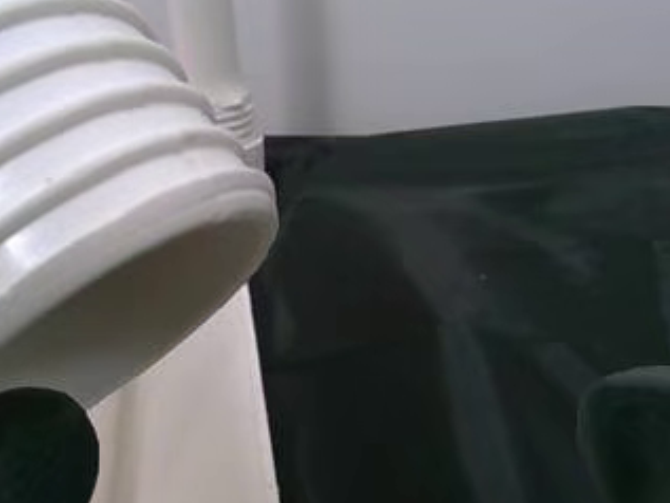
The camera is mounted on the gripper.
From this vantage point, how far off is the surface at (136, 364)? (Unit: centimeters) About 11.7 cm
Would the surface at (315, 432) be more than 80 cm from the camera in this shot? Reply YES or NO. NO
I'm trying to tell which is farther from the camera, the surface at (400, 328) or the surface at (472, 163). The surface at (472, 163)
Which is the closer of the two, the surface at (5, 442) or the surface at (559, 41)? The surface at (5, 442)
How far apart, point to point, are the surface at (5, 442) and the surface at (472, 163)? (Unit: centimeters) About 49.9 cm
